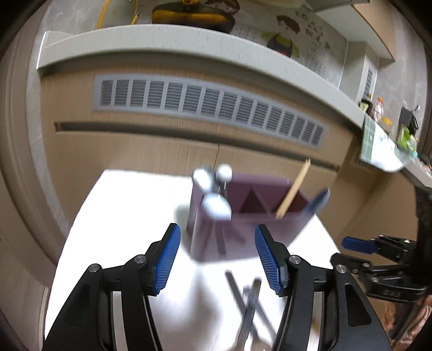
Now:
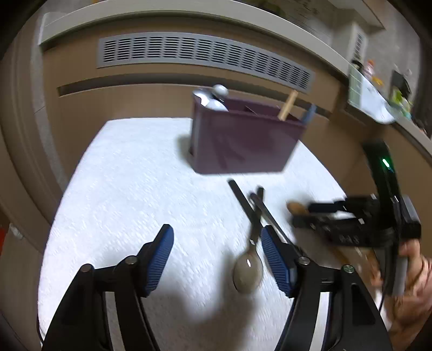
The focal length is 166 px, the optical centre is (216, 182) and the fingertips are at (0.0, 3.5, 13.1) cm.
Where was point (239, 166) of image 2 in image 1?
[239, 251]
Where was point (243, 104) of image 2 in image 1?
[249, 185]
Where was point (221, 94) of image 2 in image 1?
[225, 180]
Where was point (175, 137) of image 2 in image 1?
[174, 208]
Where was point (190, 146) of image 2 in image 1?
[187, 224]
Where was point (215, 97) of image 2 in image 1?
[218, 182]
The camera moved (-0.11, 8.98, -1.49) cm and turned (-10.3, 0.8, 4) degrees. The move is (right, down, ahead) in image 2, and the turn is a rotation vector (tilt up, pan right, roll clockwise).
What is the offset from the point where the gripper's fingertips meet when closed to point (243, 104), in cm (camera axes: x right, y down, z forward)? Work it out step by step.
Same point in image 1: (249, 185)
Lens distortion: too large to triangulate
Depth by eye ~ 26.6 cm
Right of the camera ~ 4.6 cm
Down from the camera ~ -13.5 cm
From the fingertips = (right, down, depth) - fingertips = (4.6, -13.5, 26.6) - (0.0, 3.5, 13.1) = (4.6, -17.0, 13.5) cm
Between the fingers? no
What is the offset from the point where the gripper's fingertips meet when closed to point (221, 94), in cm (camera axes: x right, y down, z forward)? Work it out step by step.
Same point in image 1: (225, 180)
Lens distortion: too large to triangulate
Depth by eye ~ 23.2 cm
Right of the camera ~ 0.8 cm
Down from the camera ~ -13.6 cm
From the fingertips = (right, down, depth) - fingertips = (0.8, -13.6, 23.2) - (0.0, 3.5, 13.1) = (0.8, -17.1, 10.1) cm
Between the fingers? no
